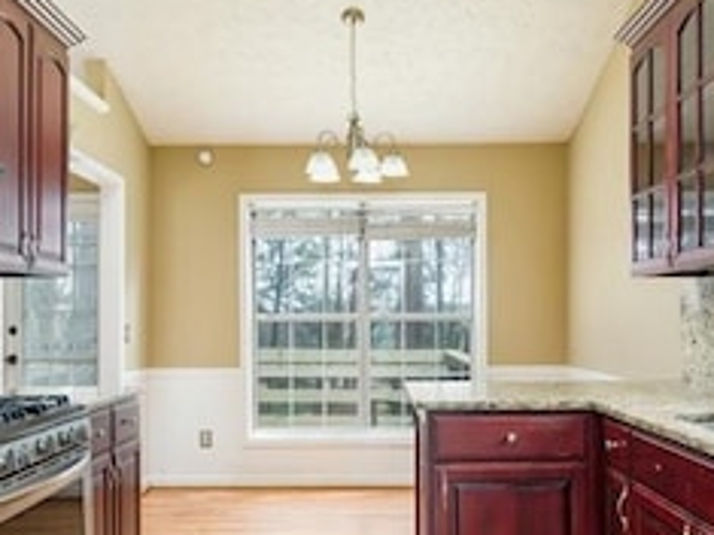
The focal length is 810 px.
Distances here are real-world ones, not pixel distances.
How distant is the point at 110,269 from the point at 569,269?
9.83ft

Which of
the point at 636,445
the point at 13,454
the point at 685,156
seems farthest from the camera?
the point at 685,156

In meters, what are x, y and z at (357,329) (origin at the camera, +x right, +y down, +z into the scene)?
(0.00, 0.47, 5.84)

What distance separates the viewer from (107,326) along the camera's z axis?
195 inches

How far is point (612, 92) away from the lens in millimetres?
4617

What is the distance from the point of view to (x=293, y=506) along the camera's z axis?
4976mm

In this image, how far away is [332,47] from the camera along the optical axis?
15.2 ft

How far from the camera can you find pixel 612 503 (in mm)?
2517

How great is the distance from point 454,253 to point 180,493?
252 centimetres

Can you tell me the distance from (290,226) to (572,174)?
1.98 metres

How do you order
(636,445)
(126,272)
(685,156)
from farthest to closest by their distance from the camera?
(126,272), (685,156), (636,445)

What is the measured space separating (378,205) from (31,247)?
10.6 ft

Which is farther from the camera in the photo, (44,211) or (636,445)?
(44,211)

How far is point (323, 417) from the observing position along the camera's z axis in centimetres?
582

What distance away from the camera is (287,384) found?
5841 mm

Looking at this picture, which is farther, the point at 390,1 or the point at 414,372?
the point at 414,372

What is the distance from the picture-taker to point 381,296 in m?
5.83

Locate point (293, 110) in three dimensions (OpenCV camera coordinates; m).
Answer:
(-0.41, -0.99, 5.29)

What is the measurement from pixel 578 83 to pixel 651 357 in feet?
6.23

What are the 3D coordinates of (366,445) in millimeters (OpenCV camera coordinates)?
(67, 1260, 5610)

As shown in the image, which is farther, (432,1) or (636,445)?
(432,1)

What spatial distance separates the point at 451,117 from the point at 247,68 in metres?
1.38

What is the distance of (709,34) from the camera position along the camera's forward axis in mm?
2572
